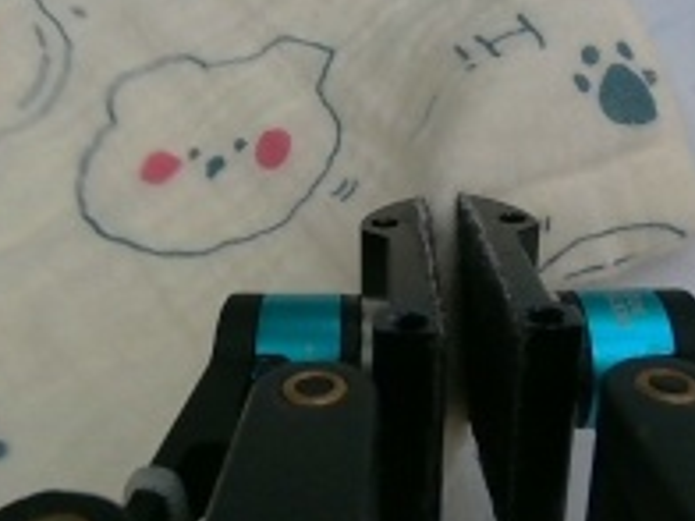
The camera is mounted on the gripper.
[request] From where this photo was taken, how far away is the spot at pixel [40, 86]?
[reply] I'd estimate 16.5 cm.
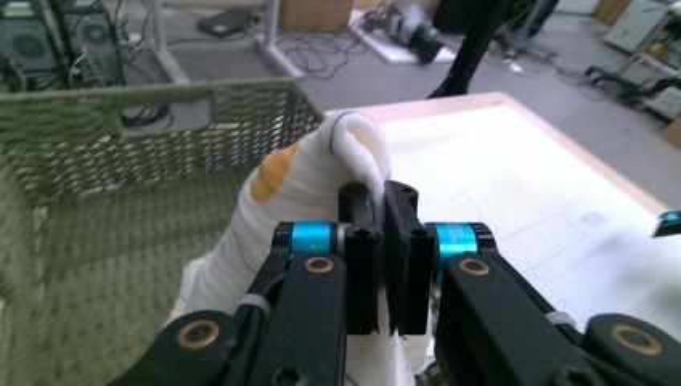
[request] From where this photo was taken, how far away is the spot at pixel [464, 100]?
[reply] I'd estimate 74.8 cm.
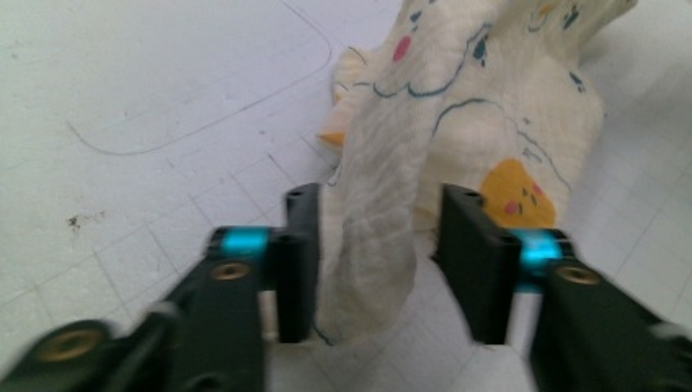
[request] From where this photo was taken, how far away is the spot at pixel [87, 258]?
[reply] I'd estimate 13.0 cm.
